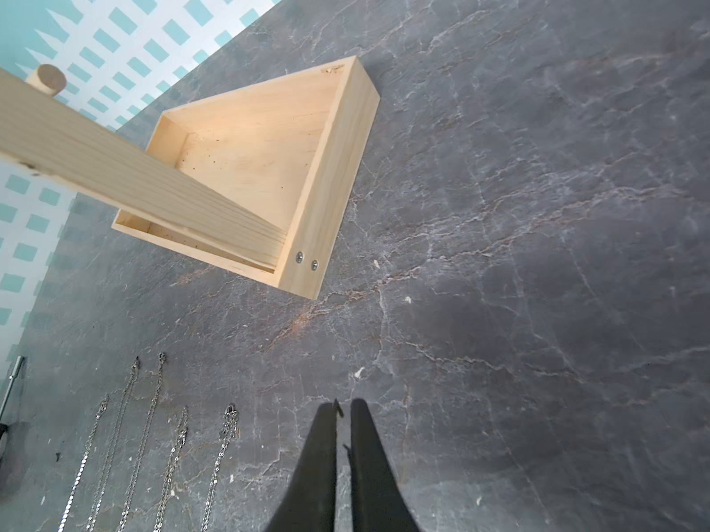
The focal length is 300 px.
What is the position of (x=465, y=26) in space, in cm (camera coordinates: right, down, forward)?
(7.6, -15.4, 20.4)

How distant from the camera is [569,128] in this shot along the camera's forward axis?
15.2 centimetres

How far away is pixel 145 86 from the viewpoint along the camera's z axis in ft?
1.783

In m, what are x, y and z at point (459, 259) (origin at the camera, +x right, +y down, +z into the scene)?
(0.055, -0.003, 0.161)

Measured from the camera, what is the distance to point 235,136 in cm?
31.8

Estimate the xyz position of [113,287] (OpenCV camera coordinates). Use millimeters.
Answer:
(-318, 26, 379)

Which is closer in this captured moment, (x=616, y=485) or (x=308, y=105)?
(x=616, y=485)

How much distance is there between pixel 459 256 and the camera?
0.531 ft

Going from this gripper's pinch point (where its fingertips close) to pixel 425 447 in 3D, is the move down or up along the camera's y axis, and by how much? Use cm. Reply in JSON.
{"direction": "down", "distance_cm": 3.2}

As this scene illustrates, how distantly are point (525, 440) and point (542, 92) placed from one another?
0.531ft

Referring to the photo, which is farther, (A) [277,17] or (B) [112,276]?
(B) [112,276]

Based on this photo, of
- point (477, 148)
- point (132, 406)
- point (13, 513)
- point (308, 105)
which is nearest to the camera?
point (477, 148)

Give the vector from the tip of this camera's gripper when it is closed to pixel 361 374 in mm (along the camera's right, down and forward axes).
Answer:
(7, 9, 74)

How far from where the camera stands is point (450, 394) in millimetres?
146

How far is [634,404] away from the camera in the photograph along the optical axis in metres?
0.115

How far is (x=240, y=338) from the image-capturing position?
229 mm

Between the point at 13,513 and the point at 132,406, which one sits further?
the point at 13,513

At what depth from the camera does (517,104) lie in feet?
0.555

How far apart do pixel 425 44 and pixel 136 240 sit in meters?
0.404

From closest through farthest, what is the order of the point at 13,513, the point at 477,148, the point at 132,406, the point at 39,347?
the point at 477,148 → the point at 132,406 → the point at 13,513 → the point at 39,347

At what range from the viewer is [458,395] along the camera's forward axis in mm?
144

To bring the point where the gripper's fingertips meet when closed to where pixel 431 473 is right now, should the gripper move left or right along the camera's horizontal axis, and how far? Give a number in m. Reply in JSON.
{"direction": "right", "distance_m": 0.038}

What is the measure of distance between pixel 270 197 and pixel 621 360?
0.240 meters

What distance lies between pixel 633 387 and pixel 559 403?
2.5 cm

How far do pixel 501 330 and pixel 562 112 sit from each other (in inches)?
4.29

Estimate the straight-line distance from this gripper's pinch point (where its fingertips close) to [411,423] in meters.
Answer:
0.067

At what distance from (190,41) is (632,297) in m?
0.614
